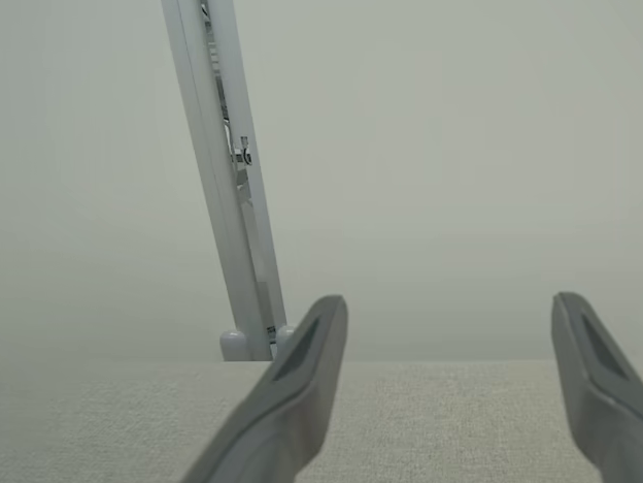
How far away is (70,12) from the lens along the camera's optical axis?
0.643 m

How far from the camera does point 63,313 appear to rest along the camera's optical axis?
2.659 feet

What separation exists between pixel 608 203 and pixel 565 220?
5.4 cm

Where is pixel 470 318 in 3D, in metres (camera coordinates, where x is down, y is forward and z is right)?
(0.104, 0.657, 0.196)

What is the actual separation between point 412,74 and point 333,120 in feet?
0.350

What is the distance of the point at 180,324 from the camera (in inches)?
30.32

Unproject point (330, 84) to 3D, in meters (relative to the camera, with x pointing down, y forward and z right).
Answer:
(-0.177, 0.598, 0.011)

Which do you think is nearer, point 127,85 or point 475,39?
point 475,39

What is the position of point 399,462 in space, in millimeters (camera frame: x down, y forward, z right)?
(131, 292, 44)

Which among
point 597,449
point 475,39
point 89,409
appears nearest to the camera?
point 597,449

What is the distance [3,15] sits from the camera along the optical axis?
2.180ft

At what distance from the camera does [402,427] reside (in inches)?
12.73

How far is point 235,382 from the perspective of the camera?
16.53 inches

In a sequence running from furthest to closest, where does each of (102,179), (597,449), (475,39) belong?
(102,179) > (475,39) > (597,449)

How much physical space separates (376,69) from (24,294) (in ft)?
1.939

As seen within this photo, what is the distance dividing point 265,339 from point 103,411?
37.3 centimetres

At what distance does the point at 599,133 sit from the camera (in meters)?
0.525

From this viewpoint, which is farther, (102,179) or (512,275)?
(102,179)

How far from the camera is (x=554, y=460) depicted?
273 mm

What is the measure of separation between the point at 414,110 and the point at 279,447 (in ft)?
1.796

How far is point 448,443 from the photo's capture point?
30.2cm

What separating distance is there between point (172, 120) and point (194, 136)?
0.096 ft

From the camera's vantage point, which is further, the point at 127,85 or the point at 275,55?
the point at 127,85
